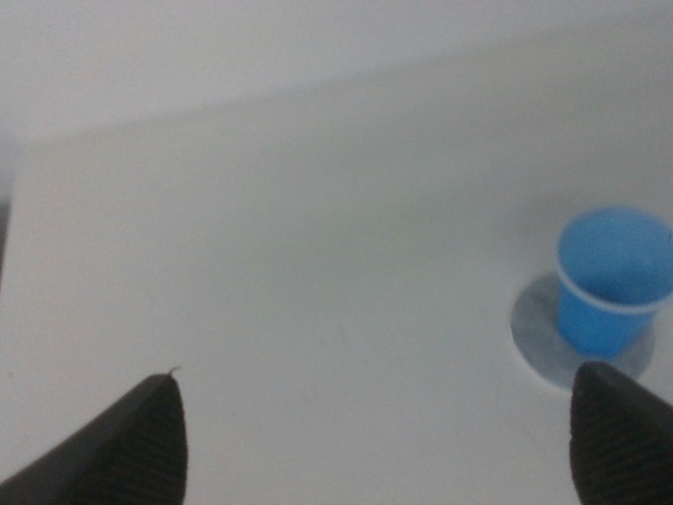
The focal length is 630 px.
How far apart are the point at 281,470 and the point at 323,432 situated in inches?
1.31

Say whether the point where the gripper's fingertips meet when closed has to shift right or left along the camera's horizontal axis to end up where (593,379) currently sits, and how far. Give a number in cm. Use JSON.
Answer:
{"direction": "right", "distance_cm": 3.4}

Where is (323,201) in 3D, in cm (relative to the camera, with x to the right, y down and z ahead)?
(-1.1, -4.2, 51.7)

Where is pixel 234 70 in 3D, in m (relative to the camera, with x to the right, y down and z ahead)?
(-0.089, -0.160, 0.566)

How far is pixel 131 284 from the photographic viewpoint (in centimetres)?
49.3

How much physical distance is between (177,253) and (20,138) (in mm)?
202

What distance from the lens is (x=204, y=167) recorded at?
56.1cm

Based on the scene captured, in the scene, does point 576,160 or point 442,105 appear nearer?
point 576,160

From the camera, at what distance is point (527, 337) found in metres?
0.41

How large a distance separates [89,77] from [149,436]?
20.08 inches

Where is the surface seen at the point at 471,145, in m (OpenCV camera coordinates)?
(0.114, -0.091, 0.531)

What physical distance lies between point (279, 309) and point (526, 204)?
0.670 feet

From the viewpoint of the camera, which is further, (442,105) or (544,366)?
(442,105)

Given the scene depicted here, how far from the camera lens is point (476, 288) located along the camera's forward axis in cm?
44.2

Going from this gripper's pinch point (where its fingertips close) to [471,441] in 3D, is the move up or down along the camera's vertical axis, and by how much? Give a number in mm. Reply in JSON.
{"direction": "down", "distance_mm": 84}

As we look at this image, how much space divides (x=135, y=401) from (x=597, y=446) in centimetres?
7.6

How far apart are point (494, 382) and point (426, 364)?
44 mm

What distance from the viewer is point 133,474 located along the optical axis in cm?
9.6

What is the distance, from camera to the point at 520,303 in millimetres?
425

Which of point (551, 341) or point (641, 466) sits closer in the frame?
point (641, 466)

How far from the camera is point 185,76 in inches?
22.10

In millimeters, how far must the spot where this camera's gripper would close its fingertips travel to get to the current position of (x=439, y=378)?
297

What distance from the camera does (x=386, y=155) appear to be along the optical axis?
1.768 ft

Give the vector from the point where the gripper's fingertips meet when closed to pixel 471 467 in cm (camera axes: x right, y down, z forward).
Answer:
(7.0, 9.7, 24.9)

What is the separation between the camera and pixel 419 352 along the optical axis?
419 millimetres

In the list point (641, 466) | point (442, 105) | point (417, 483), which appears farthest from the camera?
point (442, 105)

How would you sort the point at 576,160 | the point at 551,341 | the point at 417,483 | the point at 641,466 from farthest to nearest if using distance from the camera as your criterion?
the point at 576,160, the point at 551,341, the point at 417,483, the point at 641,466
